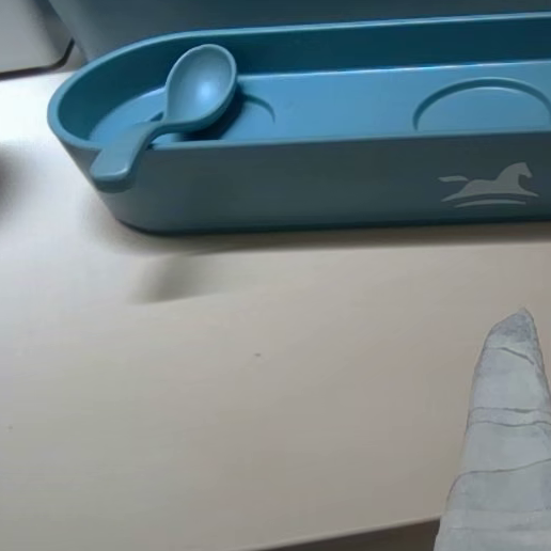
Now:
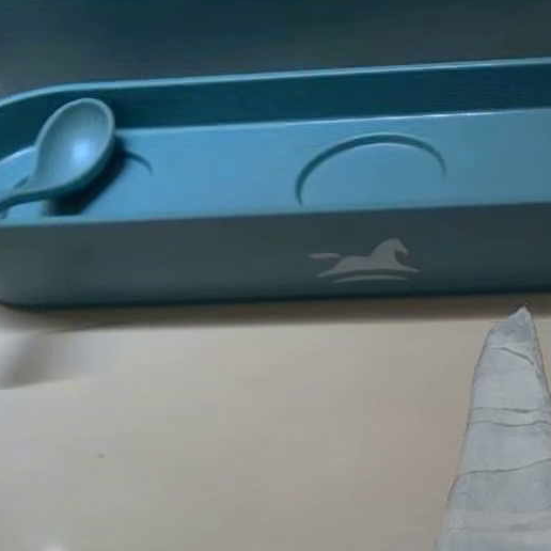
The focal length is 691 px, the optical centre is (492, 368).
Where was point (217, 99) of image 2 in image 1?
[331, 46]
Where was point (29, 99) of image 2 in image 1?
[154, 45]
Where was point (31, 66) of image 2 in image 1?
[146, 18]
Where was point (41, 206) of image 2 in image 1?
[177, 138]
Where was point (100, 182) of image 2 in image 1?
[225, 120]
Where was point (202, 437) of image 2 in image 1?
[350, 340]
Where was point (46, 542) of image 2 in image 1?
[222, 427]
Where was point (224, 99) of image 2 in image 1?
[338, 46]
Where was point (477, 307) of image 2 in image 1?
out of view
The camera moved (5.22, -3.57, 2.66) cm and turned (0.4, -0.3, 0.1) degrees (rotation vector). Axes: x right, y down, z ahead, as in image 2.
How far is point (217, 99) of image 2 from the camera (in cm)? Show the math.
Same point in image 1: (331, 46)
Lens distortion: small
With the camera's turn undone = (331, 46) rotated by (-0.4, 0.3, -0.1) degrees = (335, 53)
Shift in x = 335 - 217 = 118 px
Pixels from centre = 335 - 492 = -157 px
Depth = (focal length * move right - pixels from centre * move ahead) / shift = (691 * 5.22 - (-157) * 2.66) / 118 = (3607.02 - (-417.62)) / 118 = 4024.64 / 118 = 34.1 cm
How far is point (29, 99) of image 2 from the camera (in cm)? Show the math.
Same point in image 1: (154, 45)
Lens distortion: small
With the camera's turn undone = (154, 45) rotated by (-0.4, 0.3, -0.1) degrees = (159, 52)
Shift in x = 159 - 29 = 130 px
Pixels from centre = 159 - 492 = -333 px
Depth = (focal length * move right - pixels from centre * move ahead) / shift = (691 * 5.22 - (-333) * 2.66) / 130 = (3607.02 - (-885.78)) / 130 = 4492.8 / 130 = 34.6 cm
